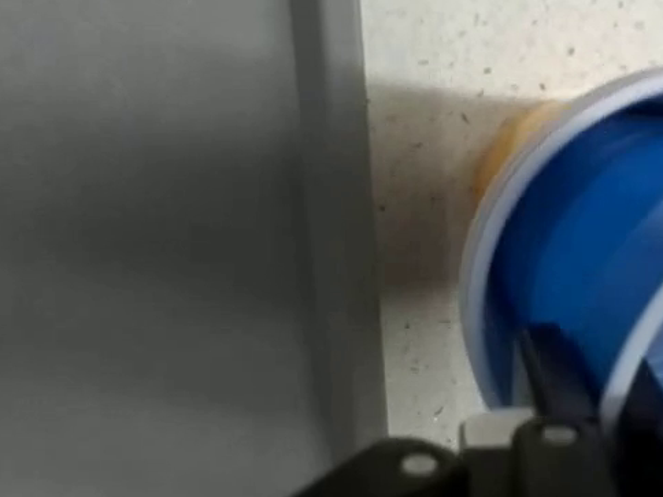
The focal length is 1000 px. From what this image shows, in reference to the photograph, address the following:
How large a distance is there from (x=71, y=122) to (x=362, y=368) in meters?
0.119

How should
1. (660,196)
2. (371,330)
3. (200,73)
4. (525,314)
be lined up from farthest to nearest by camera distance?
(371,330) → (200,73) → (525,314) → (660,196)

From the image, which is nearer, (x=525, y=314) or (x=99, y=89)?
(x=525, y=314)

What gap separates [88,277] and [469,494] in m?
0.222

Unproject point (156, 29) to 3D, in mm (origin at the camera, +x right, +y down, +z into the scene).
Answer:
(-50, -63, 299)

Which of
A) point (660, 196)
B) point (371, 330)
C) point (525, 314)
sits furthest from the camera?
point (371, 330)

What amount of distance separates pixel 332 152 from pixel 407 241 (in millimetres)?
38

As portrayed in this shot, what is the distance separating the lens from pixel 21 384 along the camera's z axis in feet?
1.096

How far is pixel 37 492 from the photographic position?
34.7 centimetres

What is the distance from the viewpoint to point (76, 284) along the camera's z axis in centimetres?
32.3

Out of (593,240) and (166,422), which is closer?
(593,240)

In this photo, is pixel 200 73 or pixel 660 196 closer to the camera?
pixel 660 196

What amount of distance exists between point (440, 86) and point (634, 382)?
177mm

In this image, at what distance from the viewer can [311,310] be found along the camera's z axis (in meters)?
0.326

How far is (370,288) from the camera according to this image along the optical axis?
32.4 centimetres

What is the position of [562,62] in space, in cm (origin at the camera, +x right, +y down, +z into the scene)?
(7.0, -5.6, 30.4)

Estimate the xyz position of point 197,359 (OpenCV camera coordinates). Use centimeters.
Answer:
(-4.4, 3.7, 33.2)

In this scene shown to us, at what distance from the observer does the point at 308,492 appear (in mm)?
116

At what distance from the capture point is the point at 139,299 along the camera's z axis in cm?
32.5

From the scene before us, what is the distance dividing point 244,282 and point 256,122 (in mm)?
52

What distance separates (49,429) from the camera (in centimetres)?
33.9

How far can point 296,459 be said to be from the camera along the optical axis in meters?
0.344
